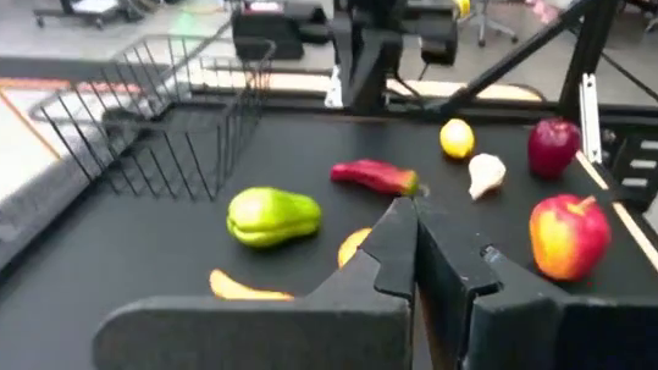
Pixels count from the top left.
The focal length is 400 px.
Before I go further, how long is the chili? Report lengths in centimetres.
12.0

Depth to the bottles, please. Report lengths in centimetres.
not in view

